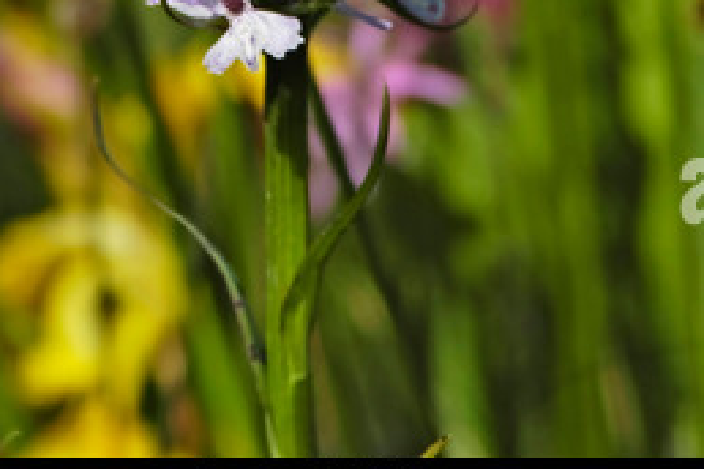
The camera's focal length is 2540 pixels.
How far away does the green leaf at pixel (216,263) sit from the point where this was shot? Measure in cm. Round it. Depth: 33 cm.
